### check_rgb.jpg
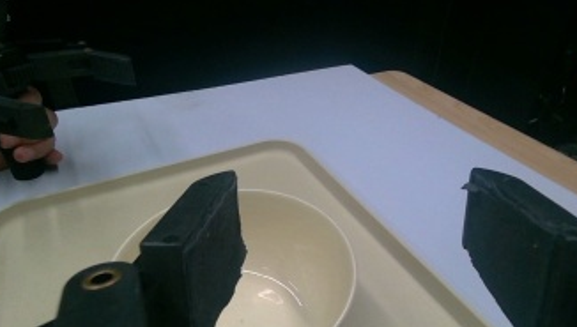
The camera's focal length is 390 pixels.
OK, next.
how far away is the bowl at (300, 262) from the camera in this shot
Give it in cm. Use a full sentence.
In camera coordinates, the bowl at (300, 262) has a depth of 24.8 centimetres.
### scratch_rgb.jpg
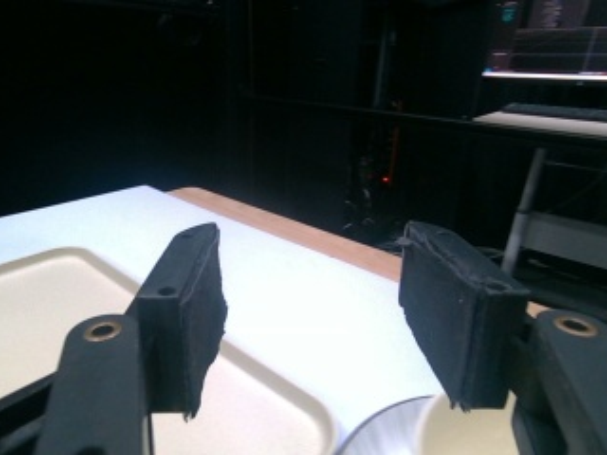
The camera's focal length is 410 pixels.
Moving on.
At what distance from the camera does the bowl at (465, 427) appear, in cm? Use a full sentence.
Along the camera's viewing axis, the bowl at (465, 427) is 19.7 centimetres out.
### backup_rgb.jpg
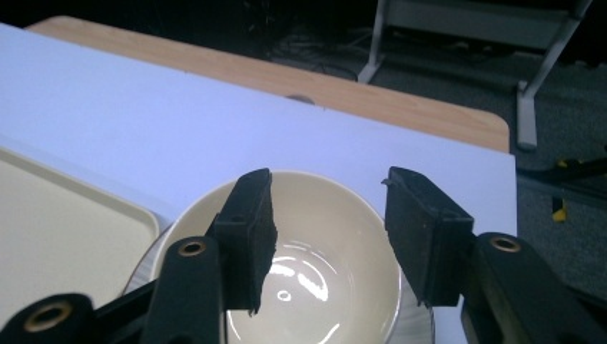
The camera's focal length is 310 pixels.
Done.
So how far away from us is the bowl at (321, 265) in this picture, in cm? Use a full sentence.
The camera is separated from the bowl at (321, 265) by 21.6 centimetres.
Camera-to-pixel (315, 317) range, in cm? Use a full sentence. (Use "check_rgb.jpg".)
From where the picture was taken, pixel (315, 317) is about 23.5 centimetres away.
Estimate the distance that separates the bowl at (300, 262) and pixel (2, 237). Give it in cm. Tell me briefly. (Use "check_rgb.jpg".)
Straight-line distance, the bowl at (300, 262) to pixel (2, 237): 22.5 centimetres.
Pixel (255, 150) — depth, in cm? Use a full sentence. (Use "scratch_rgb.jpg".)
Pixel (255, 150) has a depth from the camera of 169.9 centimetres.
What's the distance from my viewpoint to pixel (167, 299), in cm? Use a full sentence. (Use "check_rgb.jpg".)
The camera sees pixel (167, 299) at a depth of 6.6 centimetres.
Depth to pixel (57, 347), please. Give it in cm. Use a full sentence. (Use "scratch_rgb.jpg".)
Pixel (57, 347) has a depth from the camera of 31.2 centimetres.
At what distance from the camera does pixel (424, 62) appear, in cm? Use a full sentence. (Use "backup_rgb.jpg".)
The camera sees pixel (424, 62) at a depth of 165.7 centimetres.
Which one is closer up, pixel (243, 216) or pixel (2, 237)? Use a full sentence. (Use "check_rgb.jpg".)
Of pixel (243, 216) and pixel (2, 237), the camera is closer to pixel (243, 216).
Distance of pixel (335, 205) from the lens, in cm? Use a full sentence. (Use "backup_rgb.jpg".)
The camera's distance to pixel (335, 205) comes out to 20.0 centimetres.
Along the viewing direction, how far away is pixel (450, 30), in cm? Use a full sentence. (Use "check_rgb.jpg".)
In camera coordinates, pixel (450, 30) has a depth of 140.6 centimetres.
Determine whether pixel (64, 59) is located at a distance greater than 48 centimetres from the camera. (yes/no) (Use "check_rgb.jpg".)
no
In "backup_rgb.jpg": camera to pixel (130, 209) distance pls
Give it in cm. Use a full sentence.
Along the camera's viewing axis, pixel (130, 209) is 25.0 centimetres out.
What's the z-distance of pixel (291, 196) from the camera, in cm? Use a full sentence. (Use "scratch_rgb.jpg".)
The camera is separated from pixel (291, 196) by 175.0 centimetres.
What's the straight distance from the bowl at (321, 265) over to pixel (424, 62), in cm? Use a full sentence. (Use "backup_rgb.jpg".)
The estimated distance from pixel (424, 62) to the bowl at (321, 265) is 170.4 centimetres.
